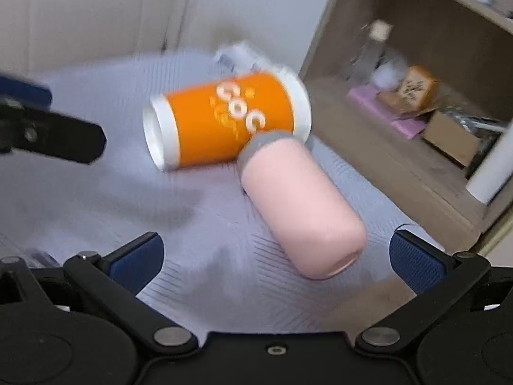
The pink tumbler sits 26.0 cm from the camera.
Edge to edge, the pink tumbler spans 6.3 cm.
The breadth of the orange cup is about 7.2 cm.
In camera coordinates, the orange cup has a depth of 29.4 cm.
Between the pink tumbler and the orange cup, the bigger item is the orange cup.
